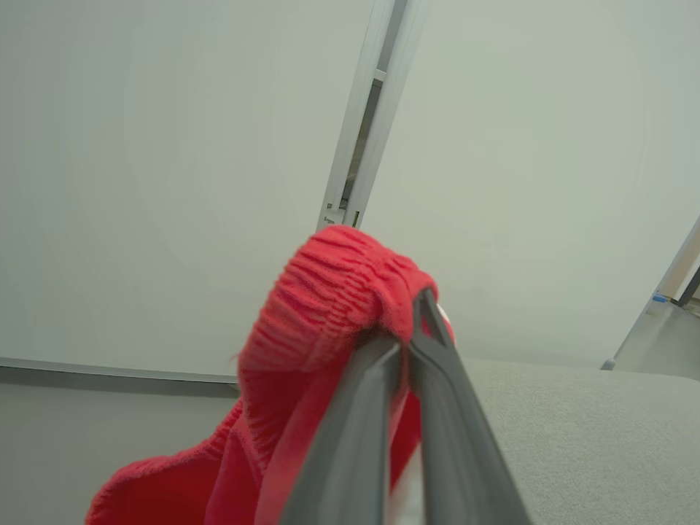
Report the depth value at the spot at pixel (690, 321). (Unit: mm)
Maybe 2573 mm.
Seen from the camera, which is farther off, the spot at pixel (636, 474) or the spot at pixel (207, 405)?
Looks like the spot at pixel (207, 405).
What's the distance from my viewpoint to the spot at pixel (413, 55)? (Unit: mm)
637 mm from the camera.
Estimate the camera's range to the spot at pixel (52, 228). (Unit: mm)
669 mm.
